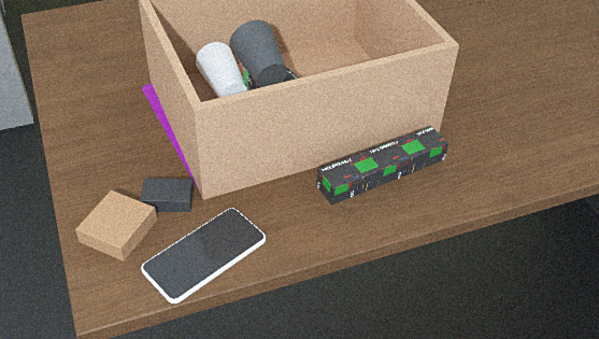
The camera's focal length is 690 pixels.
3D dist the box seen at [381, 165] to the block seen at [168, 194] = 0.31 meters
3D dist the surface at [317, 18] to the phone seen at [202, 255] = 0.52 meters
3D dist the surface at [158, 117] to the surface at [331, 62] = 0.33 meters
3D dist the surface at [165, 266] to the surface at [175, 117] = 0.24 meters
